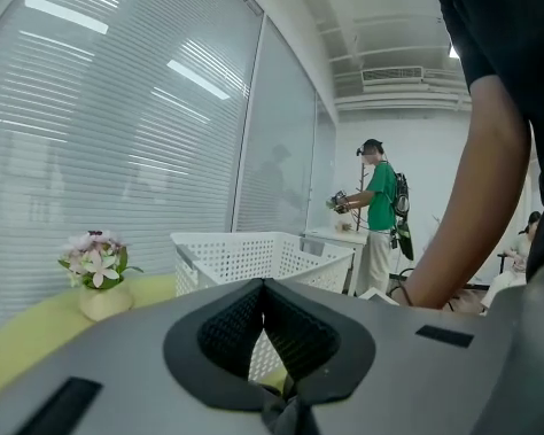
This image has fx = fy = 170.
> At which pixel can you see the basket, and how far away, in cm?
(238,255), 47.1 cm
